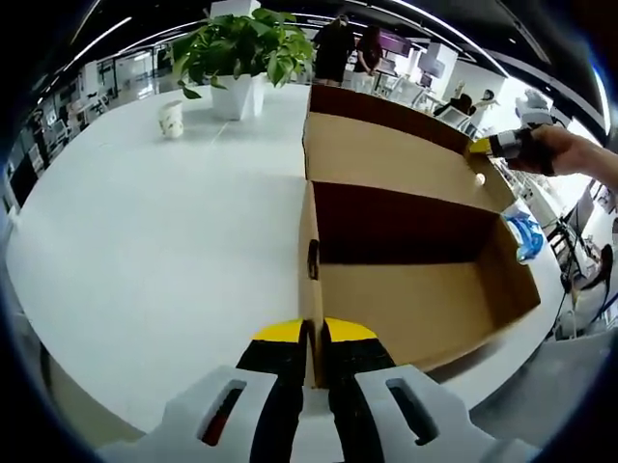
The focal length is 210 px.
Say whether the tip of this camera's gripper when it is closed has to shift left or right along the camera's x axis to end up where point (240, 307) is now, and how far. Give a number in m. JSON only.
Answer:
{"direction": "left", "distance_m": 0.070}

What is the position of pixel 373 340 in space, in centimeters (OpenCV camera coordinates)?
(2.6, 5.2, 8.2)

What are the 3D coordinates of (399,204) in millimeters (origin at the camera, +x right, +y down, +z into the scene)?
(77, -23, 179)

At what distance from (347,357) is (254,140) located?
41.2 centimetres

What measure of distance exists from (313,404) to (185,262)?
195 millimetres

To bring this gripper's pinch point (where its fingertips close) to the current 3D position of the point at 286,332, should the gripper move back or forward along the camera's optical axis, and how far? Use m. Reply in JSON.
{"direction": "back", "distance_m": 0.031}

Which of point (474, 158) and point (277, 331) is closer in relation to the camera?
point (277, 331)

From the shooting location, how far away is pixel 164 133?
0.34 m

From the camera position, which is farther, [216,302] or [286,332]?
[216,302]

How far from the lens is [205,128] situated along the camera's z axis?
0.40 m

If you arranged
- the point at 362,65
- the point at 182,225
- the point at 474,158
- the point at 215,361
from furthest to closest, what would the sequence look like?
the point at 362,65 → the point at 474,158 → the point at 182,225 → the point at 215,361

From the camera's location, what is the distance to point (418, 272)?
215 millimetres

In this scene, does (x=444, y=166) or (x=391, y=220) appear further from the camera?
(x=444, y=166)

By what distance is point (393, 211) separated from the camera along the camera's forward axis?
18.5 cm

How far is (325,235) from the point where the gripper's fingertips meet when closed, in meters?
0.09

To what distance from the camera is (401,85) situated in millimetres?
1838

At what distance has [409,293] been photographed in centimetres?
19.7

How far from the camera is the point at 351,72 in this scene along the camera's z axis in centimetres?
215.6

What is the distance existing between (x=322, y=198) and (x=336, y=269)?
3.02 inches

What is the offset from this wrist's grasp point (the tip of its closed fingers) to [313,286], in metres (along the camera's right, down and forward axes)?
(0.001, -0.017, -0.008)

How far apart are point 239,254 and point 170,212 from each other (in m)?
0.13

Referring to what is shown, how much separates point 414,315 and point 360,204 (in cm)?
12.8

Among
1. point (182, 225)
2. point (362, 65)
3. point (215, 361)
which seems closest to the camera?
point (215, 361)

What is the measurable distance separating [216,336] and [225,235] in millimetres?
117

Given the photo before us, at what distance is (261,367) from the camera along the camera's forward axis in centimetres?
6.5

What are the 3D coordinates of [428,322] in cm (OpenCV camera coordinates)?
(11.8, 9.8, 17.6)

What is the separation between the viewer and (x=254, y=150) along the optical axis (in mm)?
351
